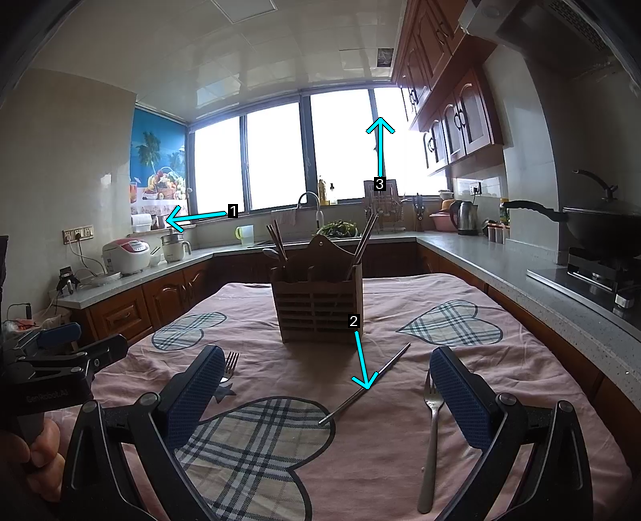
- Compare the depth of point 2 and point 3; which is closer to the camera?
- Point 2.
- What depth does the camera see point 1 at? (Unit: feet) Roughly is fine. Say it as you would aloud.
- Seven feet.
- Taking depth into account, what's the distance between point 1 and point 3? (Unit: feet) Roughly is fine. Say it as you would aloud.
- Seven feet.
